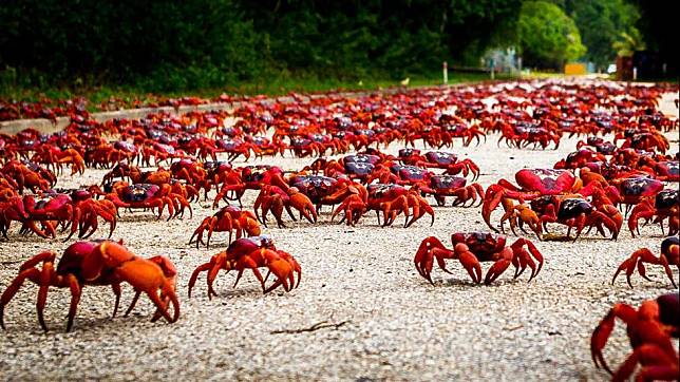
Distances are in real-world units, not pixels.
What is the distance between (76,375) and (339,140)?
27.4 feet

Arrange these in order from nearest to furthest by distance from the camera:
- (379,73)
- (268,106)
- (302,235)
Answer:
(302,235)
(268,106)
(379,73)

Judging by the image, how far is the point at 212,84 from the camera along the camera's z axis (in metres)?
28.0

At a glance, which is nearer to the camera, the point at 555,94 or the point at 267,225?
the point at 267,225

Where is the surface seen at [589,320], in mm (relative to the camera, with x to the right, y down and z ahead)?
(932, 483, 3807)

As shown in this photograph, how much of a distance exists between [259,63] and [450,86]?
30.7 ft

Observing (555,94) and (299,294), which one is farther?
(555,94)

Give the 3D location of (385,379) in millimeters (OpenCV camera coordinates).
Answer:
(141, 577, 3125)

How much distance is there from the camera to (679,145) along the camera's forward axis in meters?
12.3

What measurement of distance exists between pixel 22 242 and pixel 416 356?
10.9 ft

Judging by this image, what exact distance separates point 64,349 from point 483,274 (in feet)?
6.62

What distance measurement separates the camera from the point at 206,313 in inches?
161

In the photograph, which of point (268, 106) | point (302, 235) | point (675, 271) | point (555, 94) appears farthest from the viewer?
point (555, 94)

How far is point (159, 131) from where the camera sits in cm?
1210

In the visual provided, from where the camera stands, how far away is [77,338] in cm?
374

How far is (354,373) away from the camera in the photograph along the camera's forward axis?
3.22m

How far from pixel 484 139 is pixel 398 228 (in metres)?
8.01

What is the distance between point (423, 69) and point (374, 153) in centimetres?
3780

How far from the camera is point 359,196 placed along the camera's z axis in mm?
6328

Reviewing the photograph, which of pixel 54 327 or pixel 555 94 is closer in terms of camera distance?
pixel 54 327

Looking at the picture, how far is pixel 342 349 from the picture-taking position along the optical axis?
3.50m

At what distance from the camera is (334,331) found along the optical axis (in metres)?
3.76

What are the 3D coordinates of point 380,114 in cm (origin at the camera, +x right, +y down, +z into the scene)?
(66, -124, 1648)
